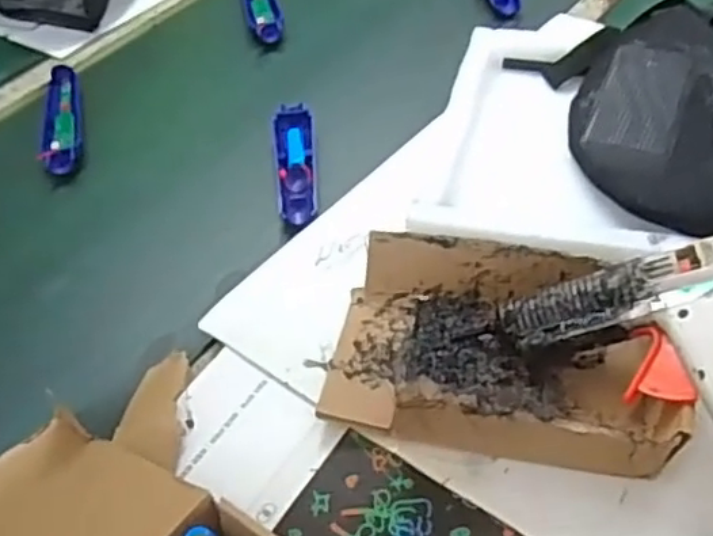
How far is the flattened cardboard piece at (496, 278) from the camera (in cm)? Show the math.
Opposite edges: (336, 345), (693, 411)
Physical span ≈ 24.4 cm
Span in pixels = √((693 - 336)² + (411 - 345)²) = 363 px
Focal length ≈ 800 px
Distance = focal length · physical span / span in pixels = 800 · 24.4 / 363 = 53.8 cm
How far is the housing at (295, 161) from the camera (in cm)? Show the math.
Opposite edges: (291, 105), (298, 231)
Physical span ≈ 11.5 cm
Span in pixels = √((298 - 291)² + (231 - 105)²) = 126 px
Distance = focal length · physical span / span in pixels = 800 · 11.5 / 126 = 73.0 cm
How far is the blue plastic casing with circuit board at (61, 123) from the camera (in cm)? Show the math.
Opposite edges: (62, 64), (61, 181)
Physical span ≈ 11.7 cm
Span in pixels = √((62 - 61)² + (181 - 64)²) = 117 px
Distance = focal length · physical span / span in pixels = 800 · 11.7 / 117 = 80.0 cm
